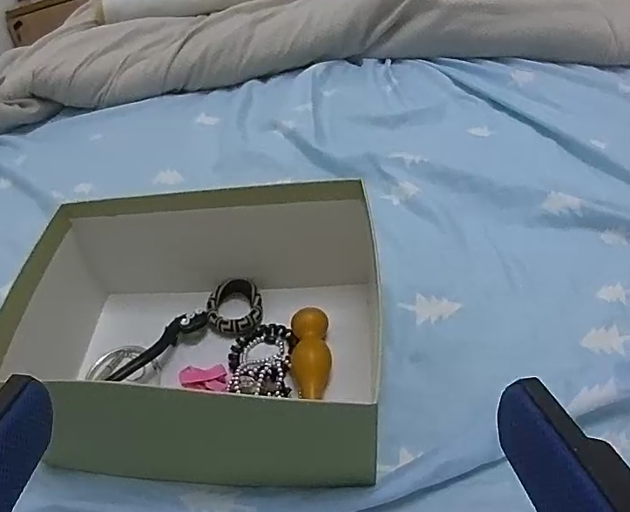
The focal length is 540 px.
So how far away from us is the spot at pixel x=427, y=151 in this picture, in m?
0.547 m

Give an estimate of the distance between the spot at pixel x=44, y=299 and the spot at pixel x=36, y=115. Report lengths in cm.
50.4 cm

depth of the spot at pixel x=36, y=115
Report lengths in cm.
72.9 cm

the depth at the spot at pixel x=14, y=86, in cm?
70.3 cm

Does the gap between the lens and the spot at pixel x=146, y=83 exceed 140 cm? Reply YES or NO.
NO

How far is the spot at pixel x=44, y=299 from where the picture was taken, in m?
0.358 m

